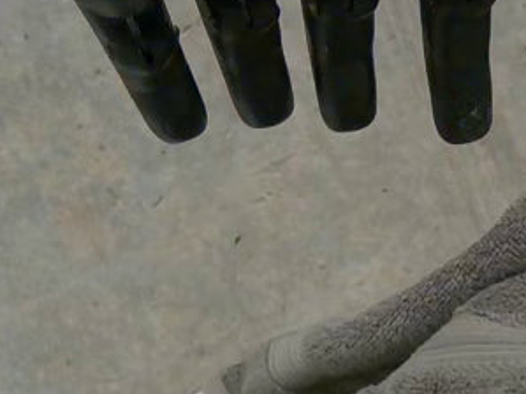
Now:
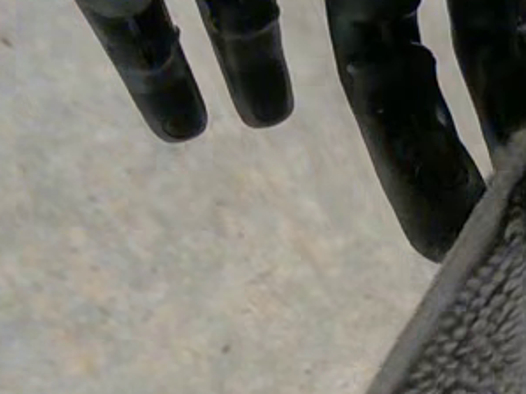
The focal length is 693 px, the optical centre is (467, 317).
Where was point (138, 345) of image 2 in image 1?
[147, 230]
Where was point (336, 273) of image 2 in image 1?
[353, 165]
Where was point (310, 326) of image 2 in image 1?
[325, 219]
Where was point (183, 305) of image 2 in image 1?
[194, 190]
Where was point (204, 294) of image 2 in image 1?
[216, 180]
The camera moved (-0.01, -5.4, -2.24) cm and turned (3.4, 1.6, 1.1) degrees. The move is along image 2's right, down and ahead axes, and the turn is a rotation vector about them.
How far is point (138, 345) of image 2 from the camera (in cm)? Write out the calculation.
Same point in image 1: (147, 230)
Lens distortion: small
Corrected for the turn = (147, 230) rotated by (-3.4, -1.6, -1.1) degrees = (124, 277)
Disparity in y = 277 - 345 = -68 px
Pixels from centre = 277 - 317 = -40 px
Depth = (focal length × move down - pixels from centre × move ahead) / disparity = (693 × (-5.4) - (-40) × (-2.24)) / (-68) = (-3742.2 - 89.6) / (-68) = -3831.8 / (-68) = 56.4 cm
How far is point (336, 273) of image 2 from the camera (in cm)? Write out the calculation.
Same point in image 1: (353, 165)
Lens distortion: small
Corrected for the turn = (353, 165) rotated by (-3.4, -1.6, -1.1) degrees = (332, 209)
Disparity in y = 209 - 273 = -64 px
Pixels from centre = 209 - 317 = -108 px
Depth = (focal length × move down - pixels from centre × move ahead) / disparity = (693 × (-5.4) - (-108) × (-2.24)) / (-64) = (-3742.2 - 241.92) / (-64) = -3984.12 / (-64) = 62.3 cm
